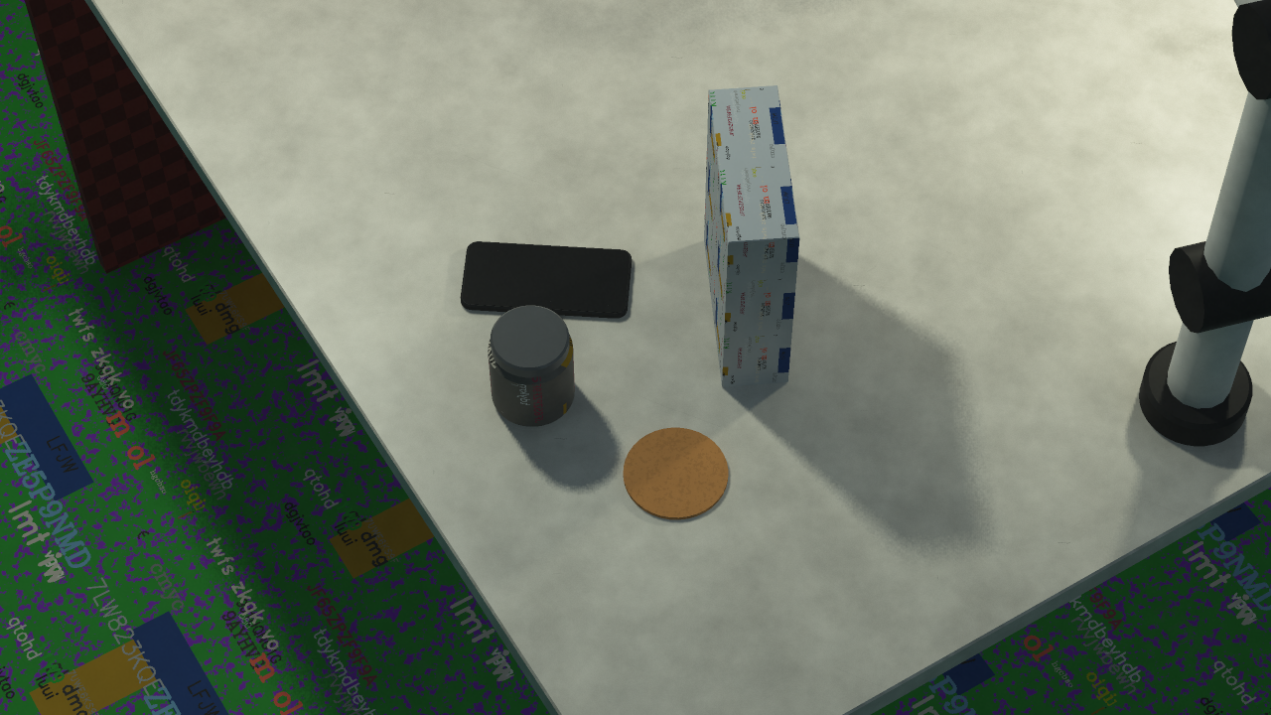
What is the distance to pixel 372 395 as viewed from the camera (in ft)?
8.107

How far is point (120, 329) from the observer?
3420mm

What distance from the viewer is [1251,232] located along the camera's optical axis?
2.201 metres

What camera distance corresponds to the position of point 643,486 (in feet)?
7.916

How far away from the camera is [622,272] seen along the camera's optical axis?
2.536 m

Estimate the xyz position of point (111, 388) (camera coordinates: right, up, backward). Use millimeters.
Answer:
(-650, -39, -3371)

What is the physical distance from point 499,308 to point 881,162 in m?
0.402

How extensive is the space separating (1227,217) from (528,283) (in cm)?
66.6

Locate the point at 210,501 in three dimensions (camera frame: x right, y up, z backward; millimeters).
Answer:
(-514, -174, -3281)

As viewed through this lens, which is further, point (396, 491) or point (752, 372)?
point (396, 491)

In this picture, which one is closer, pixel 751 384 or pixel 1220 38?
pixel 751 384

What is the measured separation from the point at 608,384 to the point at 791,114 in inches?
14.18

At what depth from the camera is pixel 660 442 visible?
2.438m

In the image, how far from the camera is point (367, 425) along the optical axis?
8.079 ft

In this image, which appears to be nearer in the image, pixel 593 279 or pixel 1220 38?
pixel 593 279

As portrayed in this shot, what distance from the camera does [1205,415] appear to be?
7.925 ft

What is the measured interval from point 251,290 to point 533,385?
1.141m
